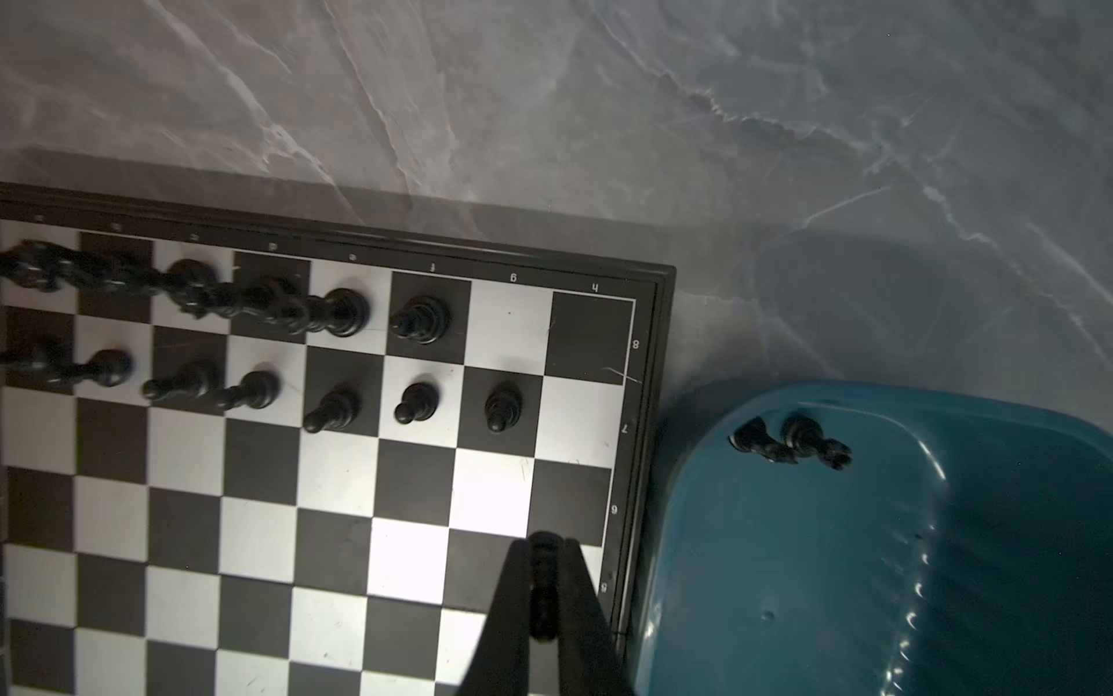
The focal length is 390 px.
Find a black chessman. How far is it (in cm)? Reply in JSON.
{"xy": [415, 407], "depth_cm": 16.4}
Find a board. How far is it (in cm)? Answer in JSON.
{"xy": [229, 552], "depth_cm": 18.3}
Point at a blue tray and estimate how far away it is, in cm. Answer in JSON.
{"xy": [910, 573], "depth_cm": 19.3}
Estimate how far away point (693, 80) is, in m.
0.18
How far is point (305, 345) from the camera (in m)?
0.17
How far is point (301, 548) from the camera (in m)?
0.18
